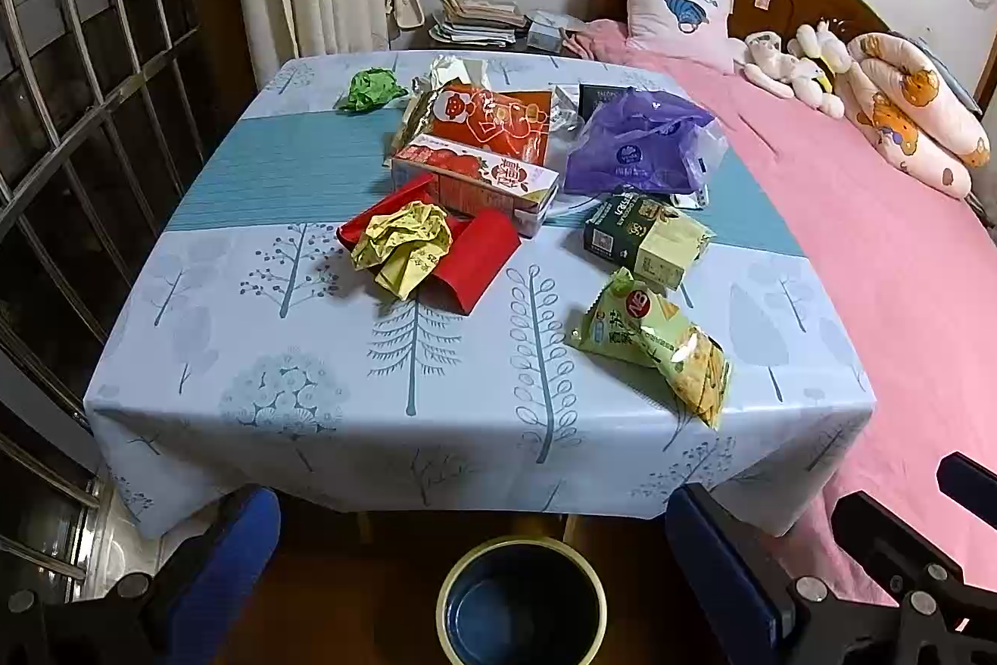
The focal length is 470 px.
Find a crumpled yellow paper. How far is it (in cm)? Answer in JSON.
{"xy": [406, 242], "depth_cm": 31.8}
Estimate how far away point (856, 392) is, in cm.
29.7
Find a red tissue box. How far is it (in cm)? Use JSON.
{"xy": [478, 182], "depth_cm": 35.5}
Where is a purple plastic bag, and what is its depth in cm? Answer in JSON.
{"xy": [637, 144], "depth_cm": 36.9}
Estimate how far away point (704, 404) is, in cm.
27.0
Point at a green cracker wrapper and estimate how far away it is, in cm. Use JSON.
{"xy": [659, 348], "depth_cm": 27.2}
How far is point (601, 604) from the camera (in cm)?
57.0
